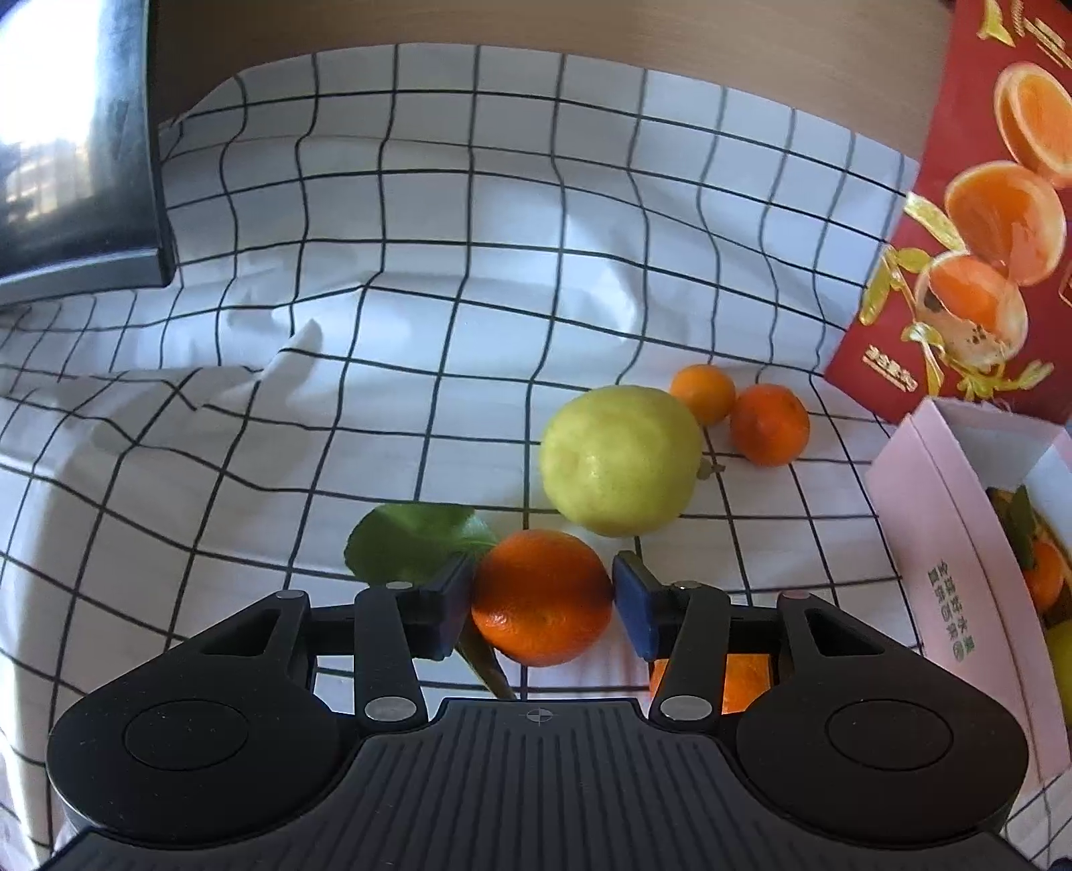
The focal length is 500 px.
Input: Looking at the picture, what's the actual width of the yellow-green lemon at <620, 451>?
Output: about 6.1cm
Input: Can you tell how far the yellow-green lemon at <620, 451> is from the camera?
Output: about 17.1cm
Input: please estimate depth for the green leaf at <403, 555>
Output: about 16.7cm
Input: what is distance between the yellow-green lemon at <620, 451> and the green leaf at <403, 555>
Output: about 8.3cm
